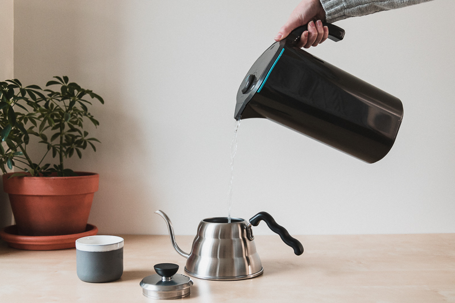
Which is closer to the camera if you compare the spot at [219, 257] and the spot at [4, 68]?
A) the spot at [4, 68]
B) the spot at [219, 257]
B) the spot at [219, 257]
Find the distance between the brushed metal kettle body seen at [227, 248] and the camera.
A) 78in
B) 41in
B) 41in
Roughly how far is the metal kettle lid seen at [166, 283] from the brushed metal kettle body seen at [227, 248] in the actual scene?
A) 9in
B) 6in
B) 6in
